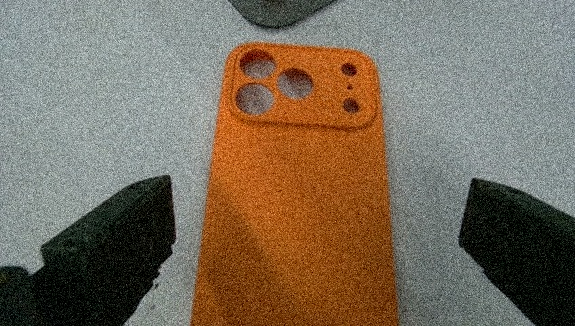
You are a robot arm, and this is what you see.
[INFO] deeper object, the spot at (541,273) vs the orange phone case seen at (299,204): orange phone case seen at (299,204)
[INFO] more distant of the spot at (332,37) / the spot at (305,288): spot at (332,37)
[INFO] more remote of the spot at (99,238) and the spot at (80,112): spot at (80,112)
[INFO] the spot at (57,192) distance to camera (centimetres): 12.6
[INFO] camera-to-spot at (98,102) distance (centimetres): 14.1
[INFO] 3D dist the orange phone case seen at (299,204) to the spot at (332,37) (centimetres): 9.9
